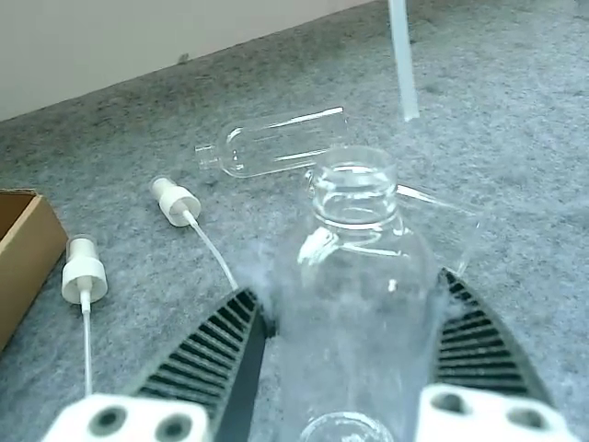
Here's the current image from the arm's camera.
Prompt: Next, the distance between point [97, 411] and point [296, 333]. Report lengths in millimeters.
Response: 59 mm

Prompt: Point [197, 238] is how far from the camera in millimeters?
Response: 273 mm

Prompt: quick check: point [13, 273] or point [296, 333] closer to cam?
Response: point [296, 333]

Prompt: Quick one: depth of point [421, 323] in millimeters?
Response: 113 mm

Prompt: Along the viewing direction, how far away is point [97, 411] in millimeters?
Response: 76 mm

